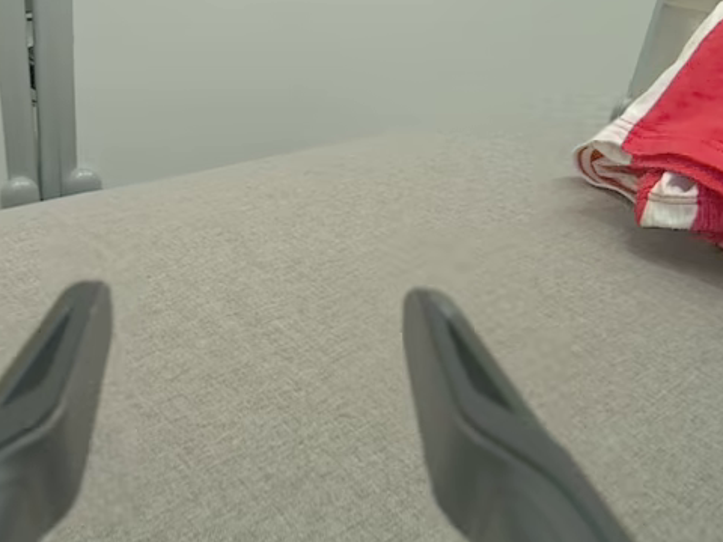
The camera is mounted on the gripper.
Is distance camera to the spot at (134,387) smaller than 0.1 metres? no
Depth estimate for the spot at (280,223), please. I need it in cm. about 38.8 centimetres
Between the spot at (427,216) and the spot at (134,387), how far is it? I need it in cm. about 21.8 centimetres
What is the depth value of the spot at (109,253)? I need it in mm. about 331 millimetres
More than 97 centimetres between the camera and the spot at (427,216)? no
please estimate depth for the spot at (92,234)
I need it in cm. about 34.9 centimetres
